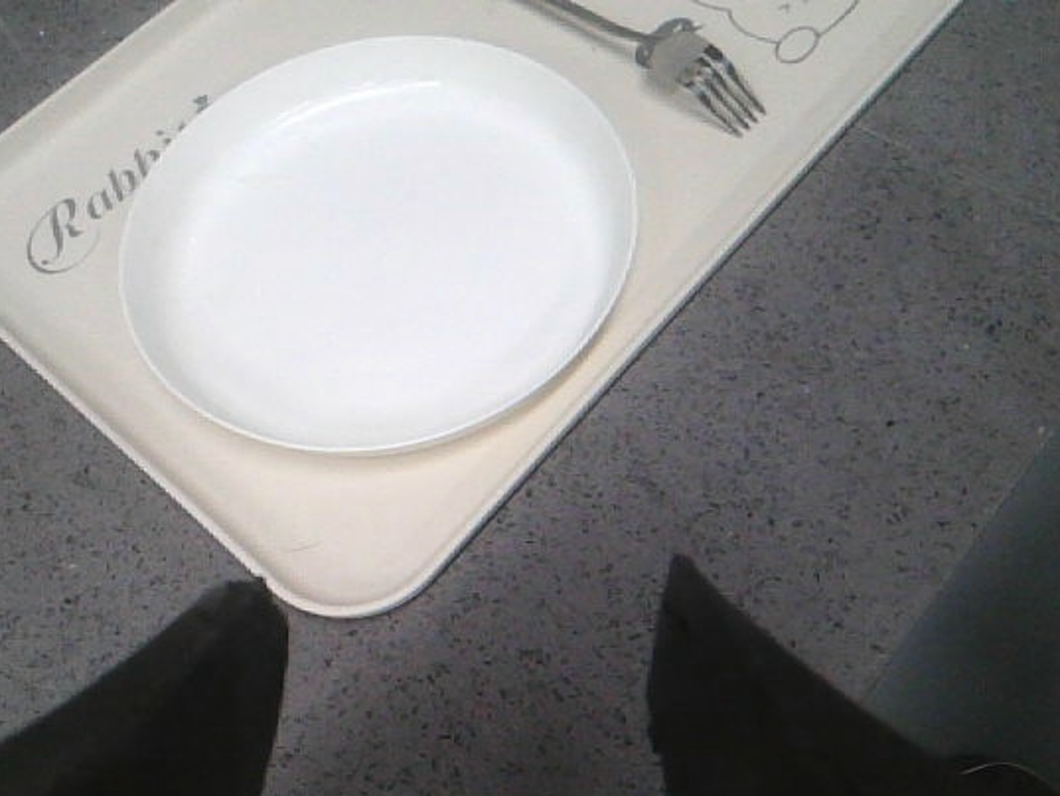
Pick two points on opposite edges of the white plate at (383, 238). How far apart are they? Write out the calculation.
Real size ≈ 18.4 cm
Edge pixels: (123, 244), (632, 244)
Apparent size = 632 - 123 = 509 px
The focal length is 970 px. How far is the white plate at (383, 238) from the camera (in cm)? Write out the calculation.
Depth = focal length * real size / apparent size = 970 * 18.4 / 509 = 35.1 cm
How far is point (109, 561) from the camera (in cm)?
31.7
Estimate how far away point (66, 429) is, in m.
0.343
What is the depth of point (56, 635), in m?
0.307
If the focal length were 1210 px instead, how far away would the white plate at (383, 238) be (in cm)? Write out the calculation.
Depth = focal length * real size / apparent size = 1210 * 18.4 / 509 = 43.7 cm
